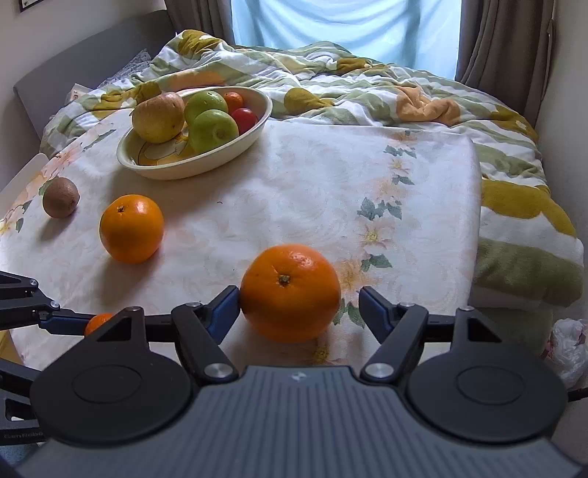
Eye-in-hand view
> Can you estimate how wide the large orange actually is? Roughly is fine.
51 millimetres
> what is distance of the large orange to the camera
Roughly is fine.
124 millimetres
